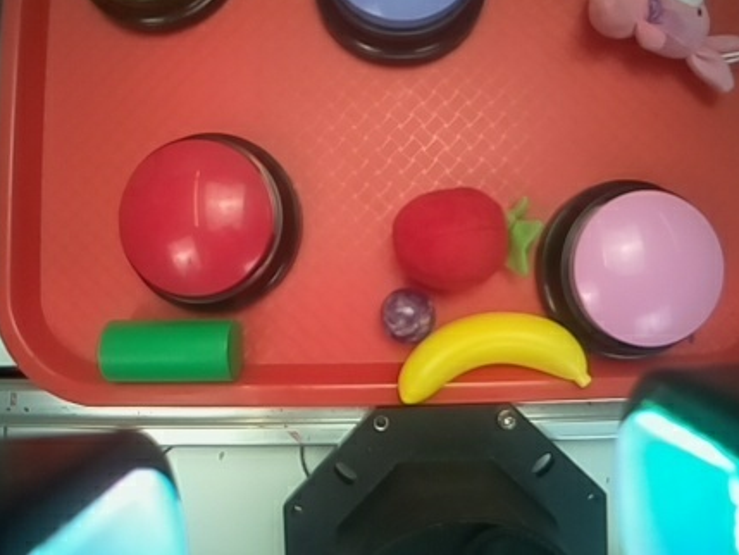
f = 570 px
Operator: I'm checking: the small purple marble seen at [405, 316] further than 100 millimeters from the camera?
Robot: Yes.
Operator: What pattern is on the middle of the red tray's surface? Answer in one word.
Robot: Crosshatch
Operator: More than 400 millimeters between the camera and the pink button seen at [648, 271]?
Robot: No.
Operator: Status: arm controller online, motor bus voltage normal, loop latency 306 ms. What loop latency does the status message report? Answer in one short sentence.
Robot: The loop latency is 306 ms.
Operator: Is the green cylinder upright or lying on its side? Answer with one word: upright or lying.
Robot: Lying
Operator: What's the straight distance from the green cylinder seen at [171, 349] over to the small purple marble seen at [405, 316]? (Unit: mm) Digits only.
Robot: 106
Operator: Range to the green cylinder seen at [171, 349]? (Unit: mm) Digits only.
Robot: 257
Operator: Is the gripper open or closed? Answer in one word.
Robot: Open
